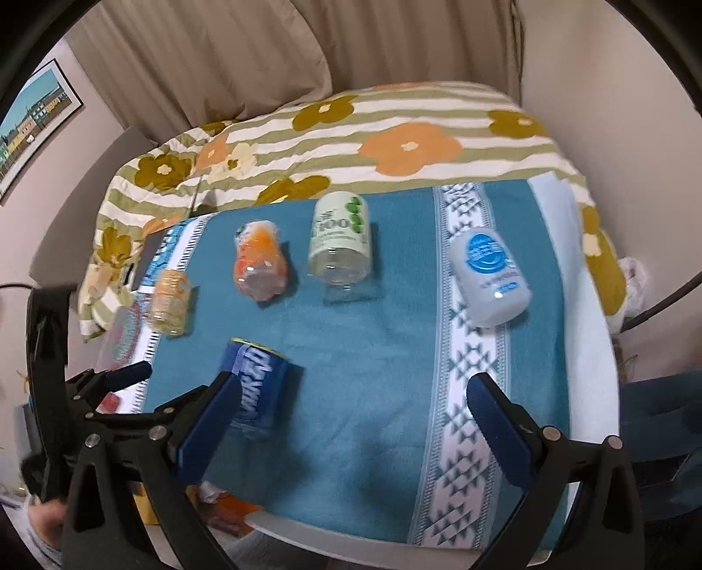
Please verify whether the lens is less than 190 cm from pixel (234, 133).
yes
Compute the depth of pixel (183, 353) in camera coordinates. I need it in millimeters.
311 mm, roughly.
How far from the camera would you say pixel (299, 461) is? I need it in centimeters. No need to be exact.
Around 22 cm.
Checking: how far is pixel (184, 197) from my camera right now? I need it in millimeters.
Pixel (184, 197) sits about 896 mm away.
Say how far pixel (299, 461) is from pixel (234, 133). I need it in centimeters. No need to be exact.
Looks like 131 cm.
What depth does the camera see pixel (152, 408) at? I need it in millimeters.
It's about 284 mm away.
